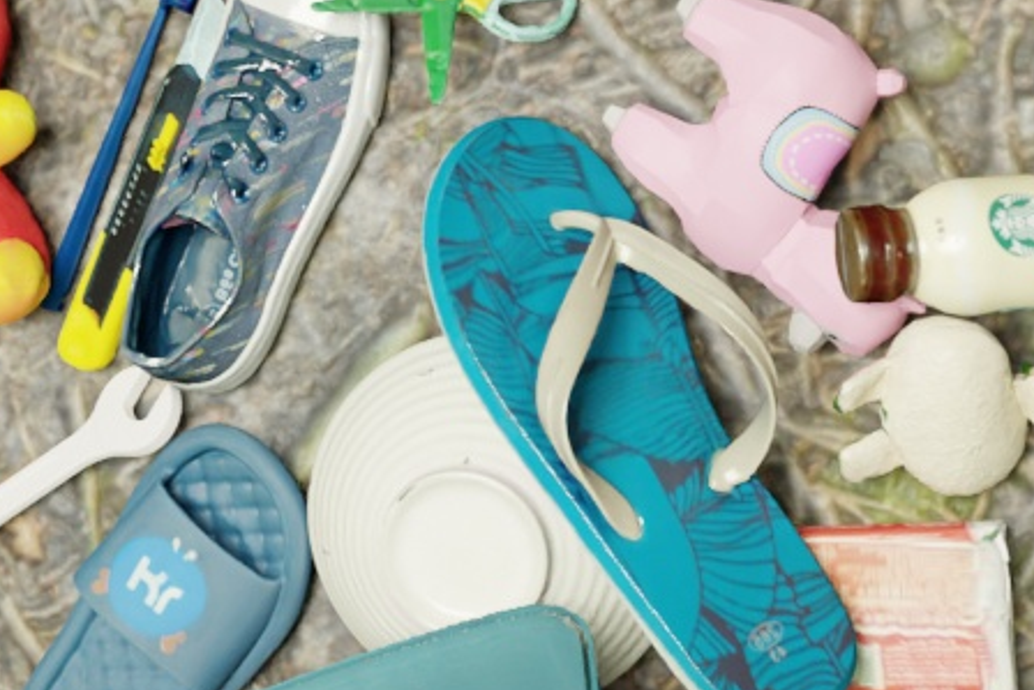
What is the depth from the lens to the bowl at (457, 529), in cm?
94.0
